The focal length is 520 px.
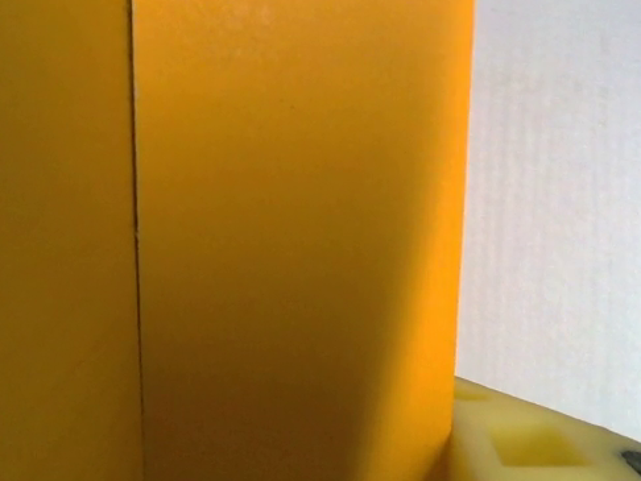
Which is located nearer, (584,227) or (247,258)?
(247,258)

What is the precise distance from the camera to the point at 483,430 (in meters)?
0.073

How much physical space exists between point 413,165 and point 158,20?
0.115 ft

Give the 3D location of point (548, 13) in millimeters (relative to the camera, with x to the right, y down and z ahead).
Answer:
(89, -89, 206)

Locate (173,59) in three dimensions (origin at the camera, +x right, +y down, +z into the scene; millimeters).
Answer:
(-18, -21, 59)

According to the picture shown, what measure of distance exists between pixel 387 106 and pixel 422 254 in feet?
0.062

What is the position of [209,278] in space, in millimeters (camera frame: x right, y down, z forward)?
(-14, 5, 64)

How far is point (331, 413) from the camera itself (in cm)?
6.8

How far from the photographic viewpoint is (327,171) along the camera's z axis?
0.063m

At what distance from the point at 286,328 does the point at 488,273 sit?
15.1 centimetres

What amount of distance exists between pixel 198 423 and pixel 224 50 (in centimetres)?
4.7

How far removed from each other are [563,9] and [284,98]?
18.9 centimetres

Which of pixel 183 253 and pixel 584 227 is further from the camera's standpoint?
pixel 584 227

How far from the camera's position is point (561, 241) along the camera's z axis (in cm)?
19.7

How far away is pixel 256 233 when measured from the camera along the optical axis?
6.4cm

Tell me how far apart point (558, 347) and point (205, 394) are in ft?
0.533

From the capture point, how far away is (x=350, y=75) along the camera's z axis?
6.1cm

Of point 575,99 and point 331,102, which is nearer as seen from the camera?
point 331,102

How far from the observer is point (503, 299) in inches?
7.86

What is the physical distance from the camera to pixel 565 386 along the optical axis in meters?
0.192

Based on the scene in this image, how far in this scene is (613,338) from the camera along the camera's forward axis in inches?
7.48
